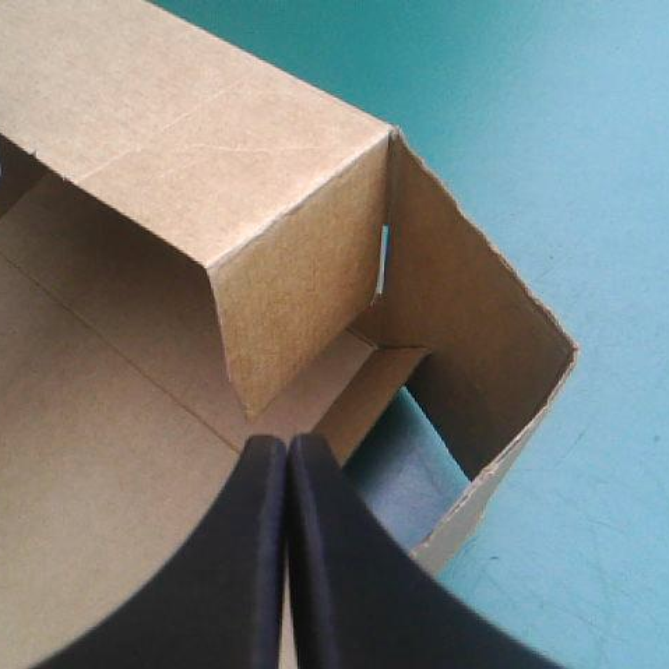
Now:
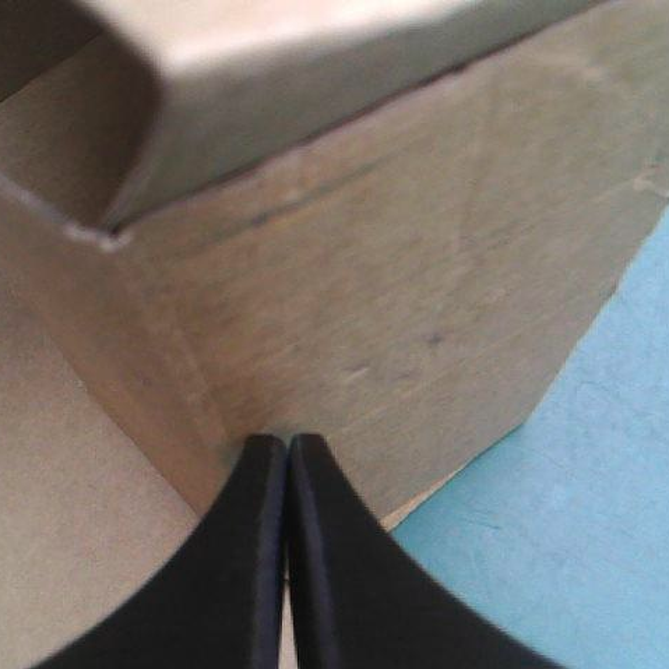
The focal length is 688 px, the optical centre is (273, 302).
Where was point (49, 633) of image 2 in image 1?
[131, 531]
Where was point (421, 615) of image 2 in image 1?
on the gripper
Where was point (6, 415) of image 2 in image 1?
[70, 415]
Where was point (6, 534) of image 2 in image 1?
[89, 484]
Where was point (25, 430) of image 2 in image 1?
[85, 421]
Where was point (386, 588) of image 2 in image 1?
on the gripper
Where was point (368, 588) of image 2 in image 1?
on the gripper
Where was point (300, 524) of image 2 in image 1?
on the gripper
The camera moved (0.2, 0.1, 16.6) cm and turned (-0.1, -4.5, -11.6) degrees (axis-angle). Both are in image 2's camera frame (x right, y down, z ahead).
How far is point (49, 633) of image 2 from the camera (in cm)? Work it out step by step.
In image 1: (131, 531)
Lens distortion: small
Without the rotation = (131, 531) rotated by (0.1, 4.5, 11.6) degrees = (144, 499)
Parallax in y = 499 - 633 = -134 px
Pixels from centre = 499 - 302 = 197 px
Depth = (focal length * move down - pixels from centre * move ahead) / parallax = (688 * 0.1 - 197 * 16.6) / (-134) = (68.8 - 3270.2) / (-134) = -3201.4 / (-134) = 23.9 cm
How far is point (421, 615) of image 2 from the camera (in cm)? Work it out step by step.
In image 1: it moves with the camera, so can't triangulate
Depth by eye ~ 6.8 cm
